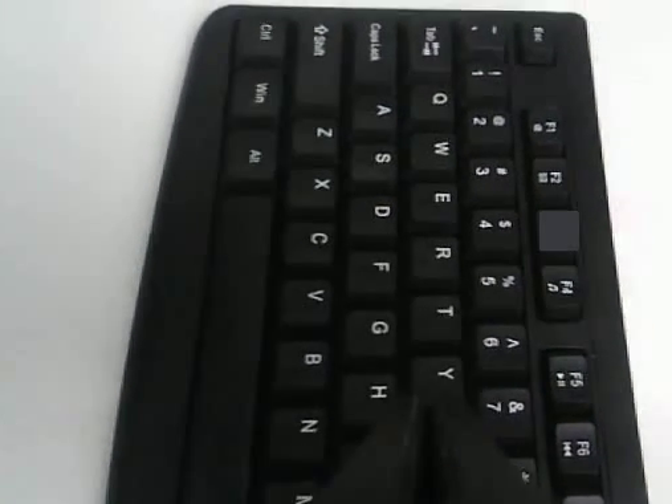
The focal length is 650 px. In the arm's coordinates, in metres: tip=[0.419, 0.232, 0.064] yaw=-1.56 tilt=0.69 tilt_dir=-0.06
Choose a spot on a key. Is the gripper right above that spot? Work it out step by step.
Key: at (302, 365)
Where the gripper would land: (406, 487)
Gap right in the image ≈ -0.030 m
Gap up in the image ≈ 0.032 m
Image right, in the arm's axes = (cos(yaw), sin(yaw)) = (cos(-1.56), sin(-1.56)) = (0.011, -1.000)
Image up, in the arm's axes = (-sin(yaw), cos(yaw)) = (1.000, 0.011)
Move = gap right · image right + gap up · image up = -0.030 · (0.011, -1.000) + 0.032 · (1.000, 0.011) = (0.032, 0.030) m
Goal = tip + move = (0.419, 0.232) + (0.032, 0.030) = (0.451, 0.262) m
Distance to move = √(0.032² + 0.030²) = 0.044 m
Lined up (within 0.02 m)? 0.044 ≥ 0.02, so no
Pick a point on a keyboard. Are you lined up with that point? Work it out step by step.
Keyboard: at (382, 222)
Where the gripper would land: (406, 487)
Gap right in the image ≈ -0.009 m
Gap up in the image ≈ 0.077 m
Image right, in the arm's axes = (cos(yaw), sin(yaw)) = (cos(-1.56), sin(-1.56)) = (0.011, -1.000)
Image up, in the arm's axes = (-sin(yaw), cos(yaw)) = (1.000, 0.011)
Move = gap right · image right + gap up · image up = -0.009 · (0.011, -1.000) + 0.077 · (1.000, 0.011) = (0.077, 0.010) m
Goal = tip + move = (0.419, 0.232) + (0.077, 0.010) = (0.496, 0.242) m
Distance to move = √(0.077² + 0.010²) = 0.078 m
Lined up (within 0.02 m)? 0.078 ≥ 0.02, so no
